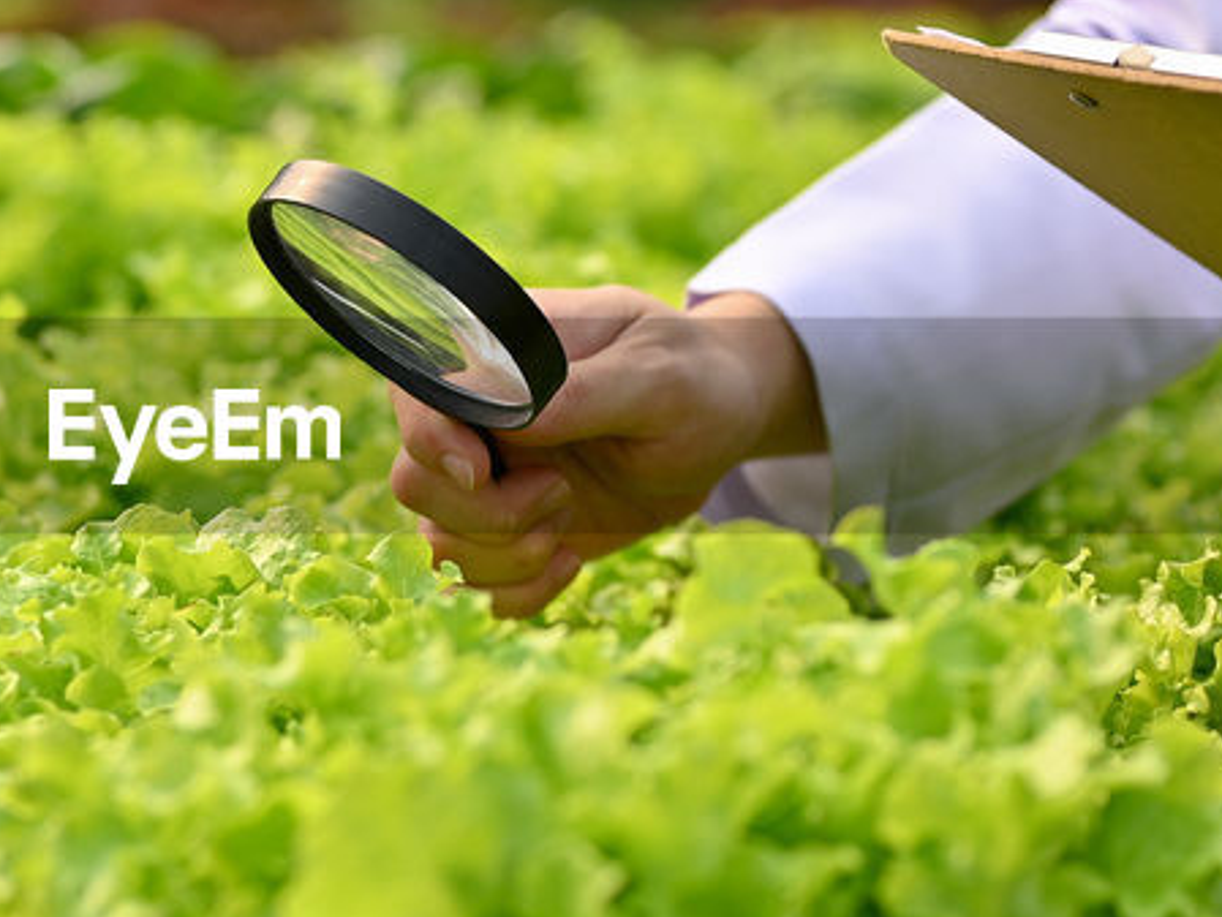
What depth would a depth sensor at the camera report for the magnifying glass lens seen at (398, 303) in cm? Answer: 115.9
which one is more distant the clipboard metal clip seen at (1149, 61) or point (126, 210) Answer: point (126, 210)
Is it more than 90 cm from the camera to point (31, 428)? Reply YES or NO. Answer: YES
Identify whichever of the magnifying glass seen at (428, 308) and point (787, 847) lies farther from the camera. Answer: magnifying glass seen at (428, 308)
